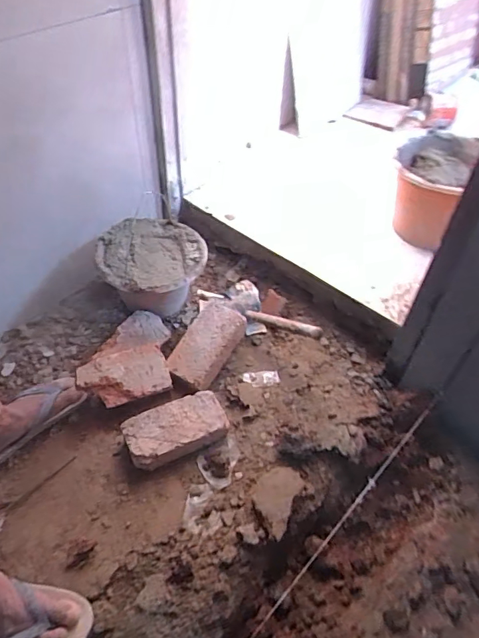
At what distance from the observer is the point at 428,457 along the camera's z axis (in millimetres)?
989

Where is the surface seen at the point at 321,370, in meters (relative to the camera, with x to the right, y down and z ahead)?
(0.189, 0.119, 1.093)

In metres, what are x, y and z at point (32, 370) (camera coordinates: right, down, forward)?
(-0.474, 0.118, 1.089)

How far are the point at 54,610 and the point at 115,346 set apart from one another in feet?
1.704

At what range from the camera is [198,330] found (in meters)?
1.087

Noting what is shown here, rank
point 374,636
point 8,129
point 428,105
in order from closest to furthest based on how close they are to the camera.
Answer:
point 374,636 < point 8,129 < point 428,105

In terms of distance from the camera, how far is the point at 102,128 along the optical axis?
1083 millimetres

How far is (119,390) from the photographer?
98.0 centimetres

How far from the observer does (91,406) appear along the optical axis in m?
1.019

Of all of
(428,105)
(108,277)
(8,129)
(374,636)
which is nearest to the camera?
(374,636)

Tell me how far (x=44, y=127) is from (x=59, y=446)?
655 millimetres

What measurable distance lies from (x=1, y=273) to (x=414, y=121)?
4.462 ft

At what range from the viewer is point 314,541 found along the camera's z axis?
2.836 ft

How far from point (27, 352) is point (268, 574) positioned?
73.2cm

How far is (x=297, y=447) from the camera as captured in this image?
92.0 cm

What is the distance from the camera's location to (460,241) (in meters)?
0.707

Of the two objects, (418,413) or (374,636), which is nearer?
(374,636)

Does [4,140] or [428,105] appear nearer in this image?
[4,140]

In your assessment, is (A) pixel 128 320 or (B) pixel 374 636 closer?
(B) pixel 374 636

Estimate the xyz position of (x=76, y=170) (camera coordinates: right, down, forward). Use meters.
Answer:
(-0.374, -0.340, 1.096)

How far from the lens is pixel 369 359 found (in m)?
1.101

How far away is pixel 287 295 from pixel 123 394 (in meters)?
0.496

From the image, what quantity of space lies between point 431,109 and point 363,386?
105.0cm
